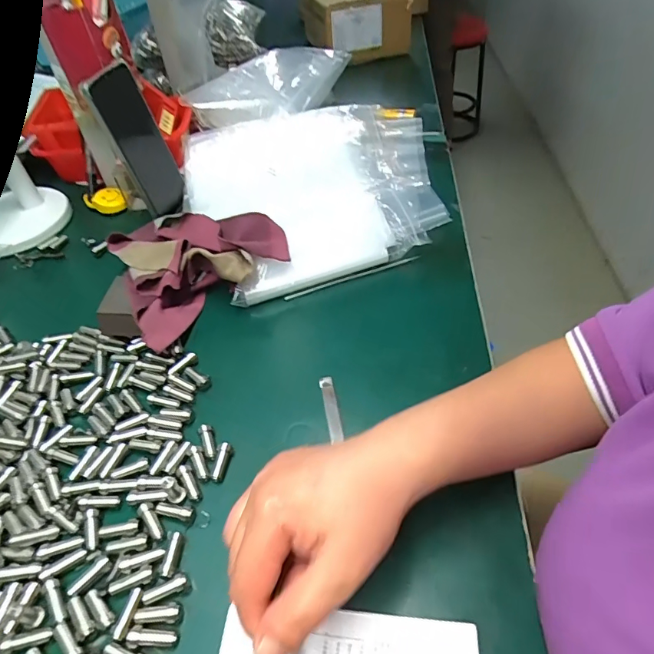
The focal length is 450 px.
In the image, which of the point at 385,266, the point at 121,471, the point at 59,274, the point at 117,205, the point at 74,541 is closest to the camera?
the point at 74,541

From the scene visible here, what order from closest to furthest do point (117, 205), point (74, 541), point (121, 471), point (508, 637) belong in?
point (508, 637) < point (74, 541) < point (121, 471) < point (117, 205)

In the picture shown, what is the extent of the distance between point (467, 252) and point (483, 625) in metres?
0.347

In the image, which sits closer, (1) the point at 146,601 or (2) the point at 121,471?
(1) the point at 146,601

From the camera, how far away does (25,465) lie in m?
0.343

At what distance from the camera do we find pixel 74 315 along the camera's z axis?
53.2 cm

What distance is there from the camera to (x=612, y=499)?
0.229 metres

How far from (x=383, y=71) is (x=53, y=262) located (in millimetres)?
828

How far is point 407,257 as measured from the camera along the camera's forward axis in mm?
469

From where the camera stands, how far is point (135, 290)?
1.371 feet

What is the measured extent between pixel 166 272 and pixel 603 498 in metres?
0.379

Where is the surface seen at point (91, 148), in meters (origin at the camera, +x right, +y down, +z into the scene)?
(-0.309, -0.234, 0.592)

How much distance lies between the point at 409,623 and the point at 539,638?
0.069m

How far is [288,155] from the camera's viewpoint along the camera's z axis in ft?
2.068

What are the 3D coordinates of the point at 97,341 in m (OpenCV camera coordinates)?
(-0.217, 0.013, 0.428)

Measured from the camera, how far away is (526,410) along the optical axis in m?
0.286

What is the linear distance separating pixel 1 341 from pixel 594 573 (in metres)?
0.512

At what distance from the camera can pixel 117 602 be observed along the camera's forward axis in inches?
10.97

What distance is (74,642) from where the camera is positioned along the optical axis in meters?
0.259

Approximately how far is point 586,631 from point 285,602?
0.143m

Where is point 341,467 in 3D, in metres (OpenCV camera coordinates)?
(0.007, 0.072, 0.233)

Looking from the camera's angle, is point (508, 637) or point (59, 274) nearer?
point (508, 637)

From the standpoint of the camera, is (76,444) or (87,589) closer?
(87,589)
